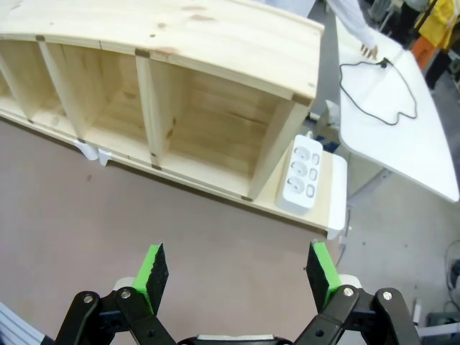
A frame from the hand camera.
Let's figure out how wide the white power strip is.
[A] 161 millimetres
[B] 75 millimetres
B
camera to the white power strip distance pls
[A] 258 millimetres
[B] 492 millimetres
B
